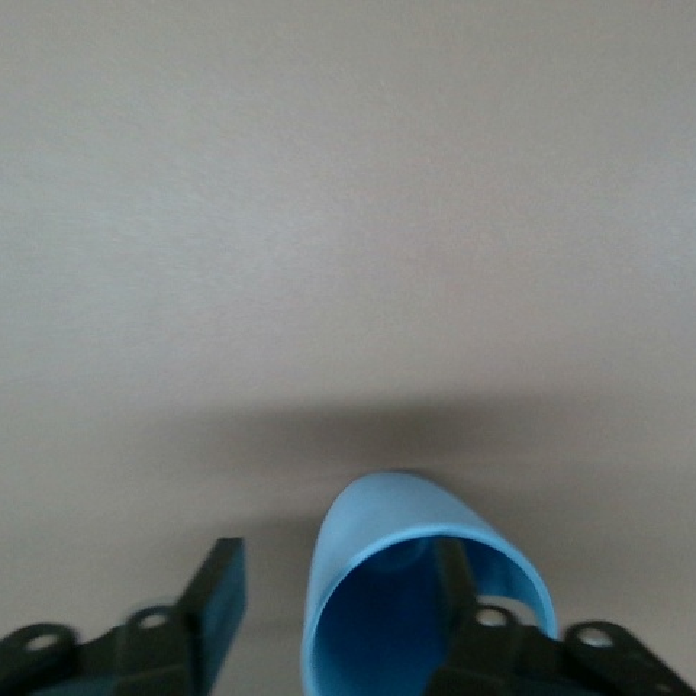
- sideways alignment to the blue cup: 2 centimeters right
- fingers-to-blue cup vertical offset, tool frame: 5 centimeters down
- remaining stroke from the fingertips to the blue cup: 3 centimeters
